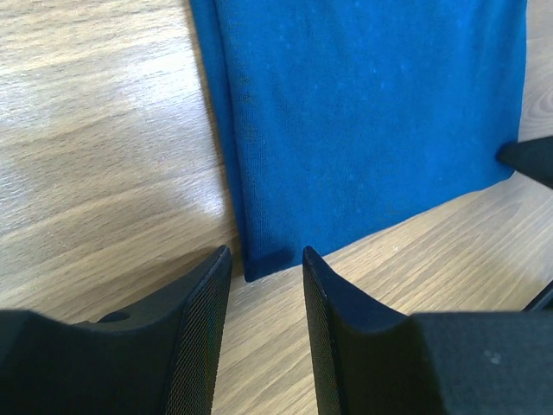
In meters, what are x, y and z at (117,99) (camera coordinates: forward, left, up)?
(0.121, 0.059, 0.040)

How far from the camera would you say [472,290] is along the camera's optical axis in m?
0.27

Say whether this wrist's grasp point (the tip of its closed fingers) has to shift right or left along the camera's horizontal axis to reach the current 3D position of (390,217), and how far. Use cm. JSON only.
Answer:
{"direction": "right", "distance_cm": 7.4}

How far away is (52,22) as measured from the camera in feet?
0.36

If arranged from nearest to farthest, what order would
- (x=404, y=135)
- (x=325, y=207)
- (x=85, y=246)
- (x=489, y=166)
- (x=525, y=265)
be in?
(x=85, y=246), (x=325, y=207), (x=404, y=135), (x=489, y=166), (x=525, y=265)

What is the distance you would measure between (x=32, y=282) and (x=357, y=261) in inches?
6.10

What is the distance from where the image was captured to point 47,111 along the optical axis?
0.365 ft

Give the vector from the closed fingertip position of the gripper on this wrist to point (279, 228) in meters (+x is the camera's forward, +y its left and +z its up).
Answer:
(0.011, -0.007, 0.011)

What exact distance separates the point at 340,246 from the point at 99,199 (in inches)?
4.69

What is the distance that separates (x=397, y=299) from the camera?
22.3 cm

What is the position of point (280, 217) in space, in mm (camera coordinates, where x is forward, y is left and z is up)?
(159, -1, -3)

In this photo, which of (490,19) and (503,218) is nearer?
(490,19)

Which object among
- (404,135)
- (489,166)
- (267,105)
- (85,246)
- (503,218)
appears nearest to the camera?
(85,246)

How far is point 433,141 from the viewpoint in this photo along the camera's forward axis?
8.37 inches

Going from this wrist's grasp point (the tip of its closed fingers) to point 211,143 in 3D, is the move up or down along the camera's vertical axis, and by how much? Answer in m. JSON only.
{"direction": "up", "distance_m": 0.047}

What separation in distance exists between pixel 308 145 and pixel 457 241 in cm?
15.5

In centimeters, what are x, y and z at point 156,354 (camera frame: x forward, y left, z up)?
(6.1, 2.2, -2.6)

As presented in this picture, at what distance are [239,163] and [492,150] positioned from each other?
0.638 feet

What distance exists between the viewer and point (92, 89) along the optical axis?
0.384 feet

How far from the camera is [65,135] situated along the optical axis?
115 mm

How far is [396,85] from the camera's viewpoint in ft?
0.62

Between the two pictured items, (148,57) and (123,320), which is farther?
(148,57)

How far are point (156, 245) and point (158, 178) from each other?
0.03 metres

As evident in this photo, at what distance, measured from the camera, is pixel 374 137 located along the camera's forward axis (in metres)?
0.19

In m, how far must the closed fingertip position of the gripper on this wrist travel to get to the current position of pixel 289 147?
0.05

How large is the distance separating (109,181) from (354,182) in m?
0.12

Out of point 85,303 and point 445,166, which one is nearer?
point 85,303
